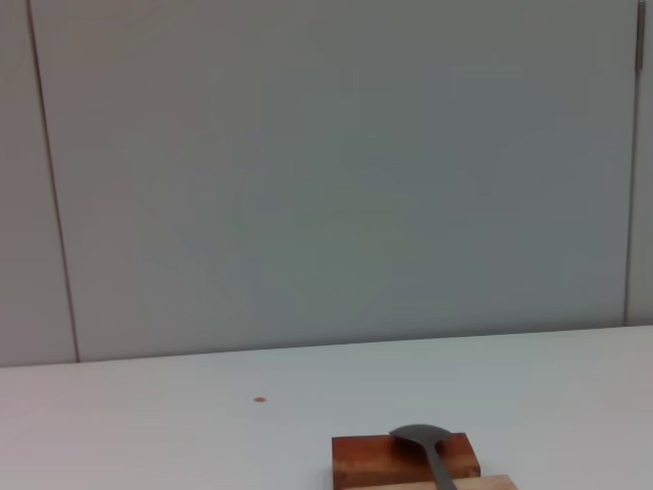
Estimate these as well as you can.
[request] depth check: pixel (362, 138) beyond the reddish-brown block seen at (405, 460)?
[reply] Yep.
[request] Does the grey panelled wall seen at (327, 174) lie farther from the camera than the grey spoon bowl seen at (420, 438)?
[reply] Yep.
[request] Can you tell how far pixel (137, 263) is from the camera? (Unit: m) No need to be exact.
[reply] Approximately 0.44 m.
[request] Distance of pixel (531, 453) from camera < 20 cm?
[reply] Nope.
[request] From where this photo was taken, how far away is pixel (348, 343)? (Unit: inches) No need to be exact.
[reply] About 18 in.
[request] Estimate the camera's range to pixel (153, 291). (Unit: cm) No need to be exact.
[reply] Maybe 44 cm.
